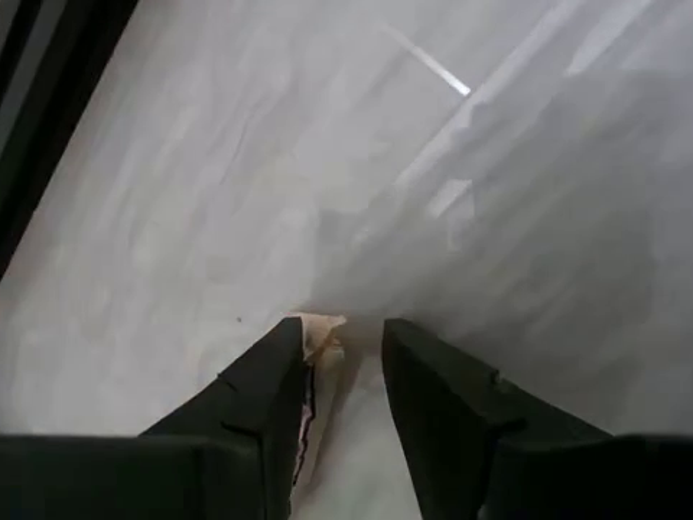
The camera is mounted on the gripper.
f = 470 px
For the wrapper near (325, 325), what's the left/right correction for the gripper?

0.5 cm left

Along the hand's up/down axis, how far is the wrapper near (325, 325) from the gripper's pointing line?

0.5 cm up

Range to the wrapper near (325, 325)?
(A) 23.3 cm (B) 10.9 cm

(B)

